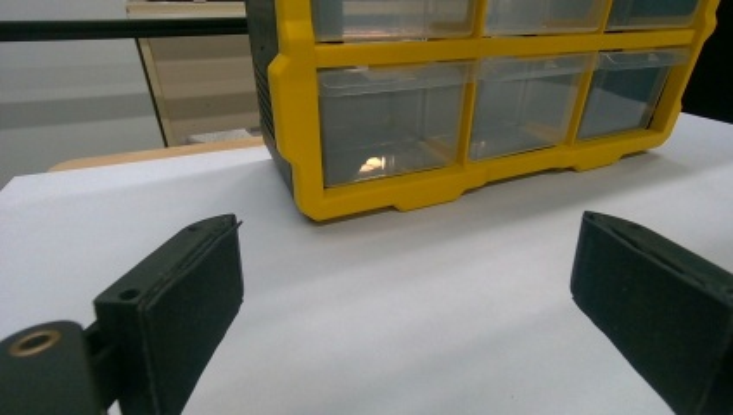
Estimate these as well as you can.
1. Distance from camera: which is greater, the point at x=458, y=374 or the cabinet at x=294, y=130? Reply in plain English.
Seen from the camera, of the point at x=458, y=374 and the cabinet at x=294, y=130 the further one is the cabinet at x=294, y=130.
